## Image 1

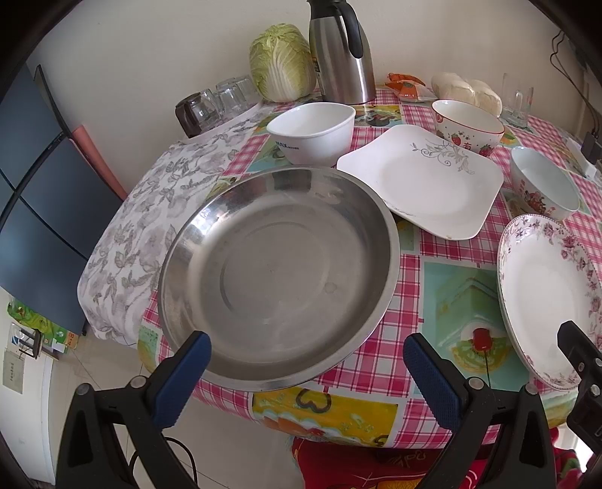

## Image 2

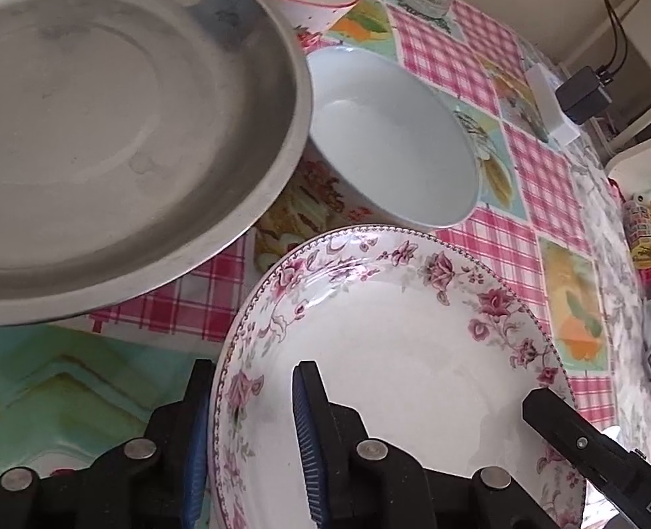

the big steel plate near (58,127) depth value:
5.6in
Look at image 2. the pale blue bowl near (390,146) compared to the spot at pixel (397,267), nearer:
the spot at pixel (397,267)
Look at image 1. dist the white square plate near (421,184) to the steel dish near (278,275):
7.5in
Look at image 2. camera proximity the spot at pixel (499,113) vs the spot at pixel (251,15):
the spot at pixel (251,15)
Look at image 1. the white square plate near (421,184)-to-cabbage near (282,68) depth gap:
5.3in
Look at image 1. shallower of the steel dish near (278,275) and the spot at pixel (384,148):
the steel dish near (278,275)
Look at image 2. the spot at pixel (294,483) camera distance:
5.0in
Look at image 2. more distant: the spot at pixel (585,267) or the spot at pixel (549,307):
the spot at pixel (585,267)
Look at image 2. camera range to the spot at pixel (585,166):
18.4in
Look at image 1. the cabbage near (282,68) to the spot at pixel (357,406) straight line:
23.0in
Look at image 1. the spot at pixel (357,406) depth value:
5.7in
